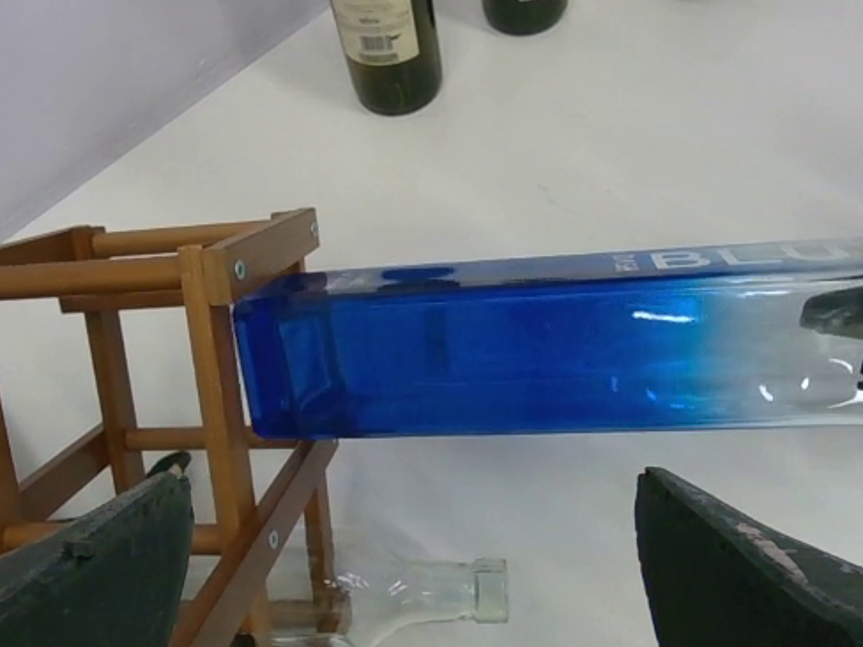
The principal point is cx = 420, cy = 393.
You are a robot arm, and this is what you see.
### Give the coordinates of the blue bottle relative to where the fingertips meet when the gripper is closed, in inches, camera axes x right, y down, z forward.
4.1, -1.5, 5.1

